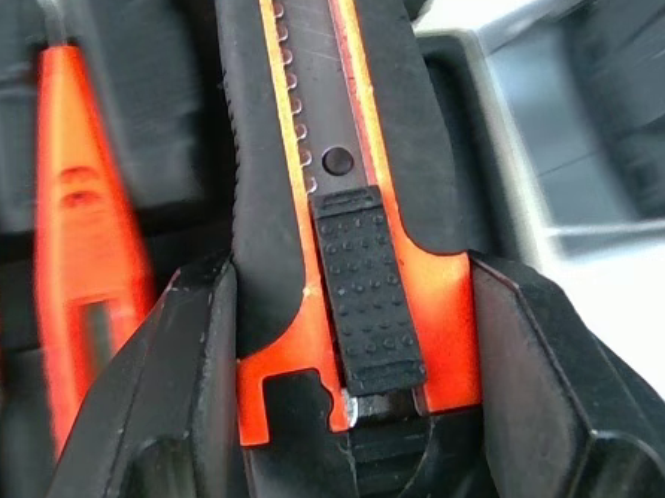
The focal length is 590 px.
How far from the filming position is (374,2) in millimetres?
111

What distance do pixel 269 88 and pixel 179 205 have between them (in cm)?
2.7

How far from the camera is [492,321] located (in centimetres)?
8.8

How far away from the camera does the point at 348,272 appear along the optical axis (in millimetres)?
93

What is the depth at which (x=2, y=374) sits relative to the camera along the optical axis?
9.9cm

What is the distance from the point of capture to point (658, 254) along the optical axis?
11.39 inches

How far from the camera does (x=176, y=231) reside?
111 millimetres

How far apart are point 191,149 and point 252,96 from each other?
0.015m

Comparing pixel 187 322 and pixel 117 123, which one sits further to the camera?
pixel 117 123

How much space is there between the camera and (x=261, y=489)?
0.290ft

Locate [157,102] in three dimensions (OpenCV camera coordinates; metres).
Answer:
(-0.031, -0.026, 0.104)

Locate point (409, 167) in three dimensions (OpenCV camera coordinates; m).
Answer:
(0.013, -0.014, 0.101)

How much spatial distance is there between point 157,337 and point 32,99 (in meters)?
0.059

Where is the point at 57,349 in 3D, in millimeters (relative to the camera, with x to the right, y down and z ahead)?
(-44, 16, 92)

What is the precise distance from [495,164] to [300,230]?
0.119 feet

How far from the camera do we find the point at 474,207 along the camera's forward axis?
10.3cm

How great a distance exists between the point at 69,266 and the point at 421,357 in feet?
0.192

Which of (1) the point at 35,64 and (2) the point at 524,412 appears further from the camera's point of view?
(1) the point at 35,64

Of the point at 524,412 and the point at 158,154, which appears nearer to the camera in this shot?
the point at 524,412

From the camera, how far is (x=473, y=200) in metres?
0.103
